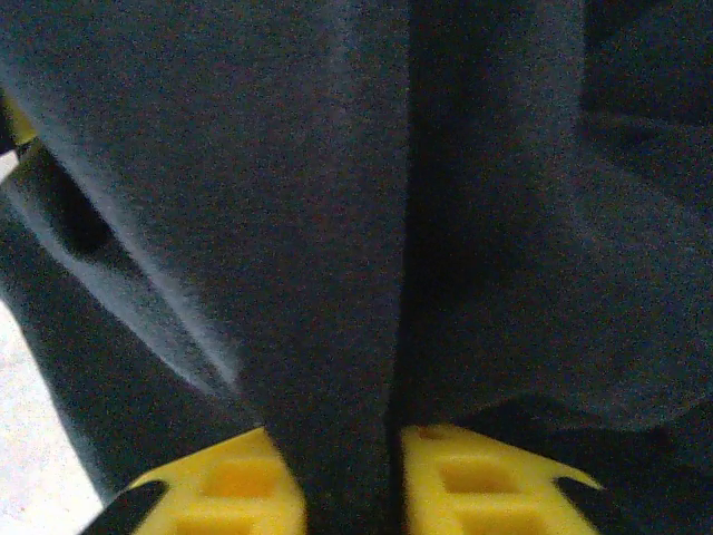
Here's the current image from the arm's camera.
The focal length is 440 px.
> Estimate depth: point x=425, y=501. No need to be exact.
6 cm.
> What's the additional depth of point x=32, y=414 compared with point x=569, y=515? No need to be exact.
15 cm.
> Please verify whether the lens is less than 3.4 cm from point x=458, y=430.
No.
